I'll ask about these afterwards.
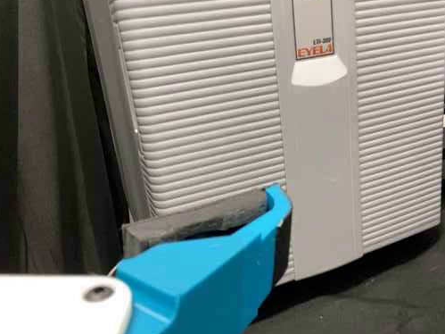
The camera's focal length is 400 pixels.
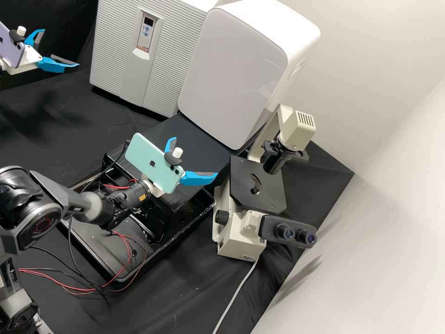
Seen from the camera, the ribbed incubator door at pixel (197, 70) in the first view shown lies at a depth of 0.312m.
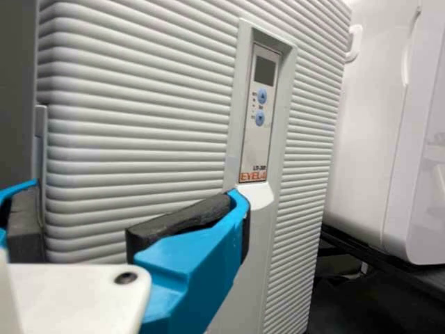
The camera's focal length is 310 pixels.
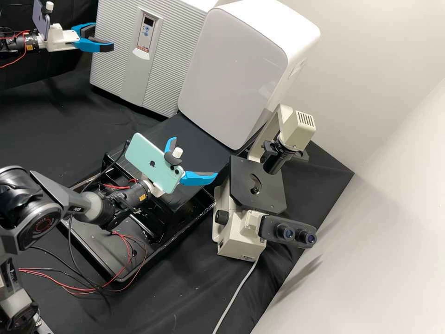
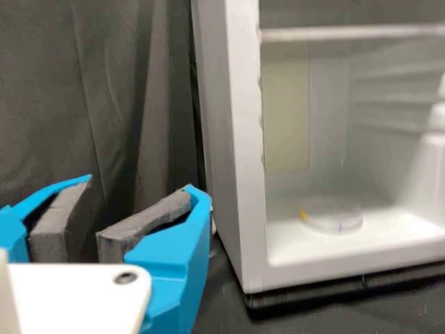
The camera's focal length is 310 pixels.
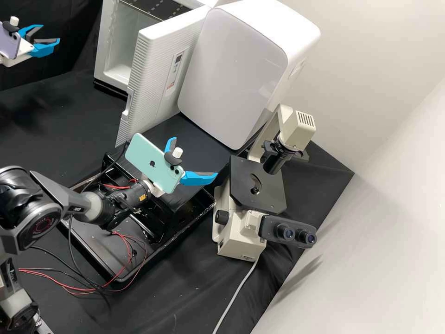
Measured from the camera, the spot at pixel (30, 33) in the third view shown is 0.174m away.
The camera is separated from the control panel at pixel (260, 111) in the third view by 0.274m.
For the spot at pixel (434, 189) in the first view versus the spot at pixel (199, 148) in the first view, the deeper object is the spot at pixel (434, 189) in the first view.
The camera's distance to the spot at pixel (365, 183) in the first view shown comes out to 0.398m.
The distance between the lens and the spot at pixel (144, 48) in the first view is 0.295m.
